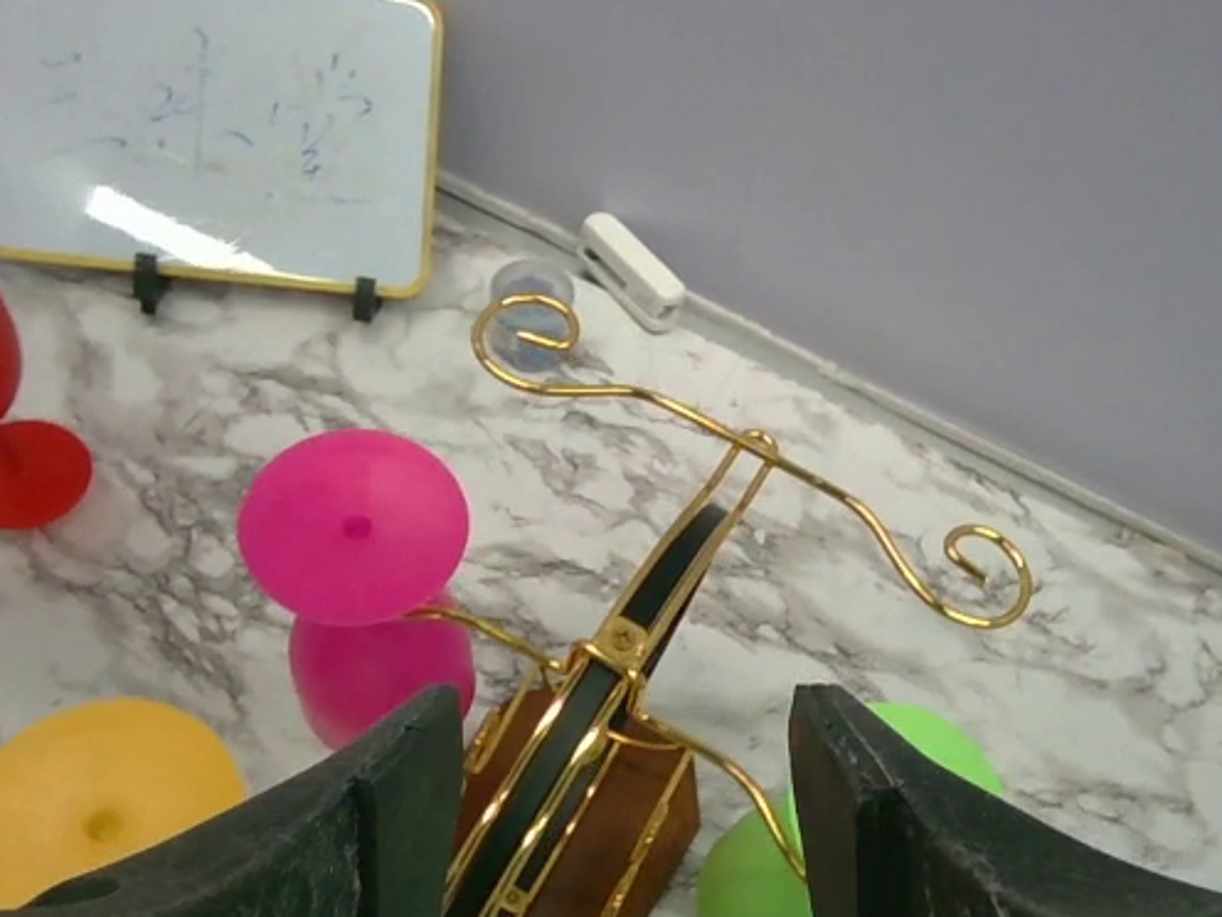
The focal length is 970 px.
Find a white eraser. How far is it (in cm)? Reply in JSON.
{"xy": [614, 257], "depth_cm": 74.5}
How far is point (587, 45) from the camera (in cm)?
65.6
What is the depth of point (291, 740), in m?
0.56
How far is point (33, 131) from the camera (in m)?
0.65
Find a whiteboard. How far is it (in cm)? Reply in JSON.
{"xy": [227, 131], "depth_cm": 66.6}
